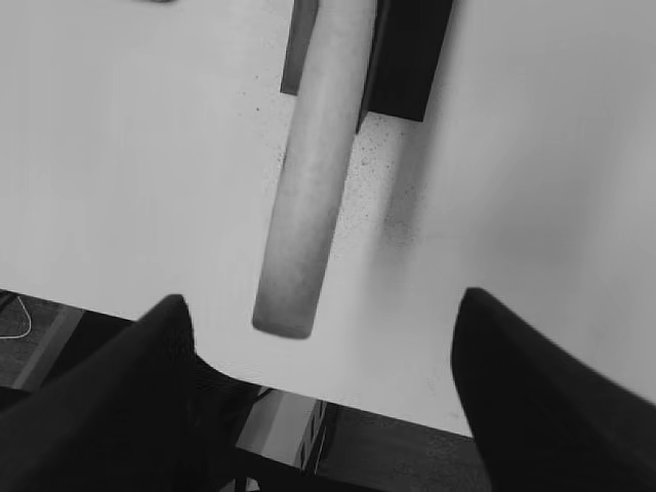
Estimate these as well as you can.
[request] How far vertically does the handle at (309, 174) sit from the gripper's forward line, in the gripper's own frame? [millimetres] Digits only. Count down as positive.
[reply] -29
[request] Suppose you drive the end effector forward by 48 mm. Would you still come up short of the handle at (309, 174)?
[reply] nope
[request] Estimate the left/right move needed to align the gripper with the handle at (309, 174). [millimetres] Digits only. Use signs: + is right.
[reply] -4
